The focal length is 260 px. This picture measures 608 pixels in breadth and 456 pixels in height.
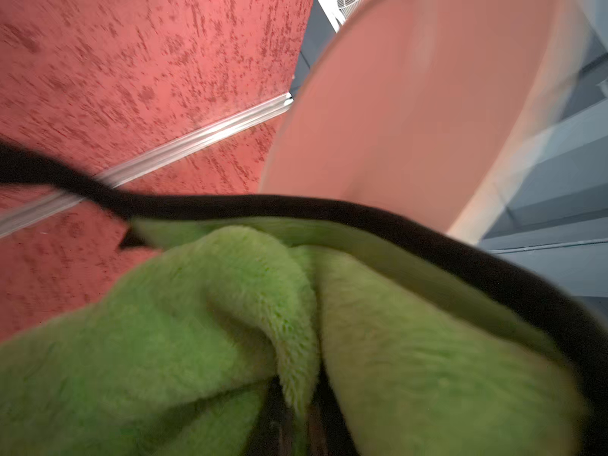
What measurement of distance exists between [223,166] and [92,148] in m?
0.298

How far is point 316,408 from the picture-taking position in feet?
0.228

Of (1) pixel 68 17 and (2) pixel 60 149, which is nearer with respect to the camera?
(1) pixel 68 17

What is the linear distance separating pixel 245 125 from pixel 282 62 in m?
0.205

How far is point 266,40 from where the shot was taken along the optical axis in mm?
549

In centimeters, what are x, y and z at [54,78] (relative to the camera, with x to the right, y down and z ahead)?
(-38.8, -21.7, 39.0)

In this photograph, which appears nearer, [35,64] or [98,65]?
[35,64]

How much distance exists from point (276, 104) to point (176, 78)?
334 mm

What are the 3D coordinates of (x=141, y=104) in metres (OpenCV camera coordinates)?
(-0.338, -0.239, 0.523)

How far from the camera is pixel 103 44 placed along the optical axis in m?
0.384

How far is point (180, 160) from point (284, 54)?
0.385m

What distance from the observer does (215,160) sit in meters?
0.741

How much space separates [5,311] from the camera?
0.578 m

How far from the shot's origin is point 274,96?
0.768 metres

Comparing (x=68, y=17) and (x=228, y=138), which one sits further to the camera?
(x=228, y=138)

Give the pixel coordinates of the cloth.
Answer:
(214, 334)

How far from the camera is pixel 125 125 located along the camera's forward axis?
548 mm

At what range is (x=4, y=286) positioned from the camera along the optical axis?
585mm
